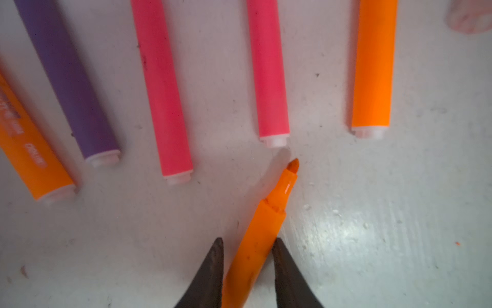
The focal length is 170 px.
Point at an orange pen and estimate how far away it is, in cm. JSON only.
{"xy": [265, 225], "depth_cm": 8.3}
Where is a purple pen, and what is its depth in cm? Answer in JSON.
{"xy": [45, 35], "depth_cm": 9.0}
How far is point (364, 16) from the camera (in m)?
0.081
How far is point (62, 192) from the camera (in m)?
0.098
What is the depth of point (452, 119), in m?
0.088
